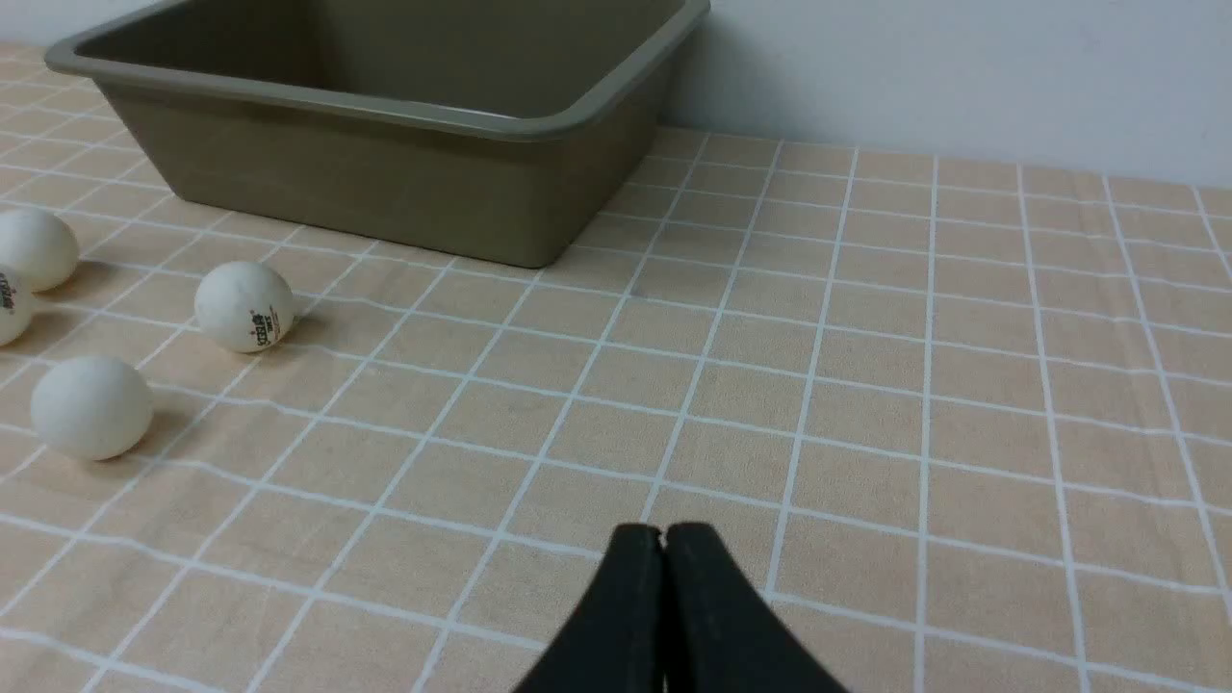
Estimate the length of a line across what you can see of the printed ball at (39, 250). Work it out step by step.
Actual size ~ 3.9 cm
Opposite edges: (39, 210), (39, 291)
Apparent size = 291 - 210 = 81 px
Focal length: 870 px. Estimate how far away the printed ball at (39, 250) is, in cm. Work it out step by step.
Depth = focal length * actual size / apparent size = 870 * 3.9 / 81 = 41.9 cm
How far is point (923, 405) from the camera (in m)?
0.361
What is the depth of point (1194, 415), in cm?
35.5
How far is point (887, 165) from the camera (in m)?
0.540
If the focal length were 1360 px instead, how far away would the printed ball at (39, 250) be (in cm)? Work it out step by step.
Depth = focal length * actual size / apparent size = 1360 * 3.9 / 81 = 65.5 cm
